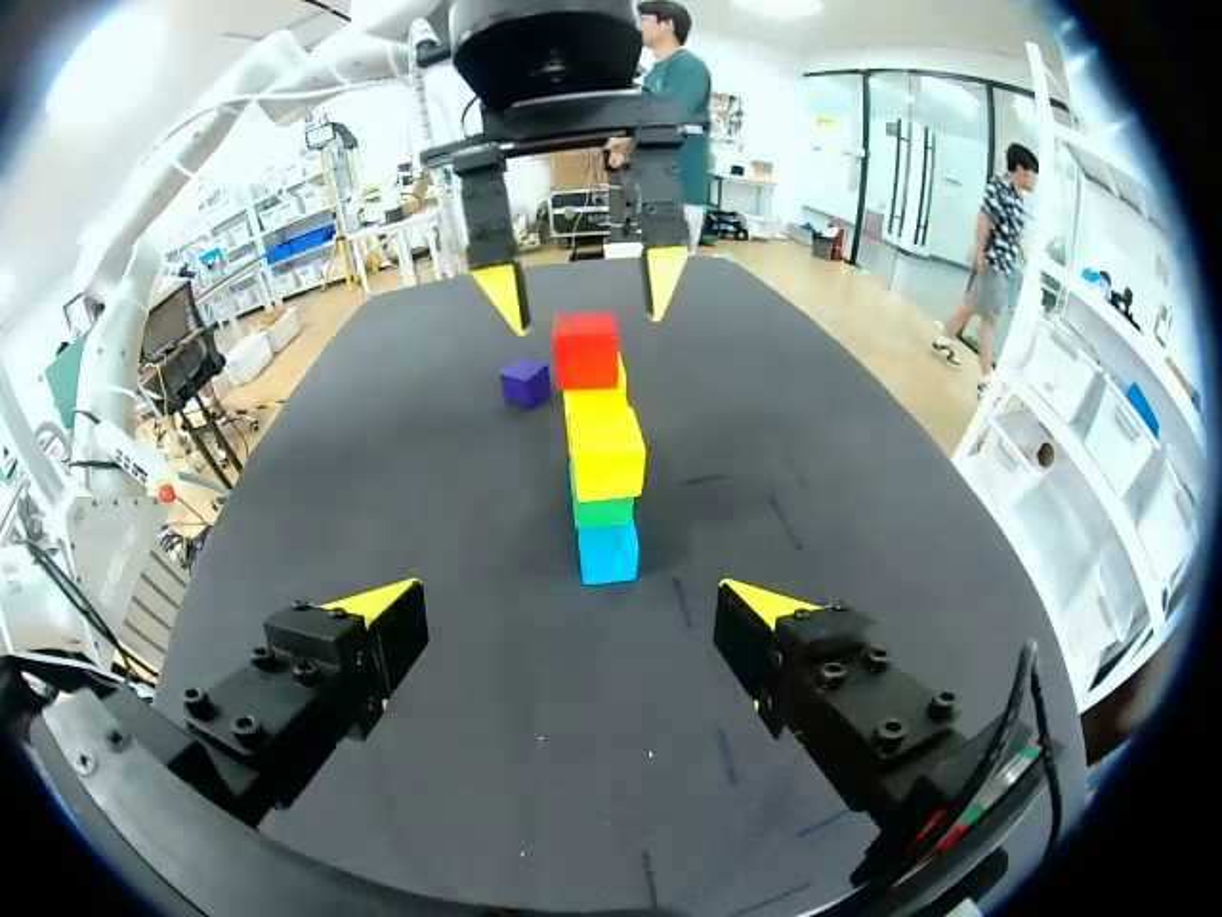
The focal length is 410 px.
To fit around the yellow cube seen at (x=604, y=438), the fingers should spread 3.0 centimeters.
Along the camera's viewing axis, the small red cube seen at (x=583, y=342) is 18.4 centimeters out.
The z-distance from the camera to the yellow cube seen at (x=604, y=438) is 17.2 centimeters.
